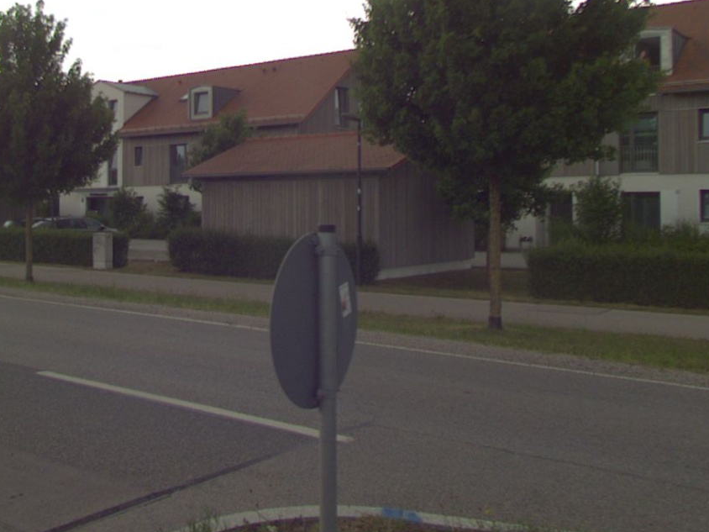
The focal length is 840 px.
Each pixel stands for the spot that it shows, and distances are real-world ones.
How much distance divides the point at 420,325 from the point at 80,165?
10495 millimetres

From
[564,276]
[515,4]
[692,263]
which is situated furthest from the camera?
[564,276]

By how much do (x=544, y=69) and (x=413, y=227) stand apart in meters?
12.4

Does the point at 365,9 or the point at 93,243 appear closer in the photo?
the point at 365,9

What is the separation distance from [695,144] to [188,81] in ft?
95.1

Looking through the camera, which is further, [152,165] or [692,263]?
[152,165]

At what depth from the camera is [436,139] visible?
12.6 m

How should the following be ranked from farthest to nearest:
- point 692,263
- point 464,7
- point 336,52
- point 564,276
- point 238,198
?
point 336,52 → point 238,198 → point 564,276 → point 692,263 → point 464,7

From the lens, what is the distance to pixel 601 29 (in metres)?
12.4

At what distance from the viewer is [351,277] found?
2179 centimetres

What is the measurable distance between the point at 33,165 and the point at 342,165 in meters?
8.05

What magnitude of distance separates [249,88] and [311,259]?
25.6 m

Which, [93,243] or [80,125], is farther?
[93,243]

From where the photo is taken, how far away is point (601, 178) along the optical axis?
106ft

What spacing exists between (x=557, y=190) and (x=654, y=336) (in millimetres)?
12784

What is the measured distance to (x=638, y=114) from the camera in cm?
1190

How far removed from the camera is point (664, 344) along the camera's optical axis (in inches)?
465

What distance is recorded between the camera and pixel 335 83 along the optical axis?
44.7 m

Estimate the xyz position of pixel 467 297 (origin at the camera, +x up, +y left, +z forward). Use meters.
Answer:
(-0.62, -2.28, 18.46)

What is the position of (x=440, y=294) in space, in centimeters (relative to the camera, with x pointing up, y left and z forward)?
(-58, -180, 1907)

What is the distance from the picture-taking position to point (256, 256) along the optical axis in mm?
23219

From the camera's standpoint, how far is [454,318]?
1506 cm

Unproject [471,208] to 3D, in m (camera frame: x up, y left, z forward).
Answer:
(1.45, -2.87, 22.08)
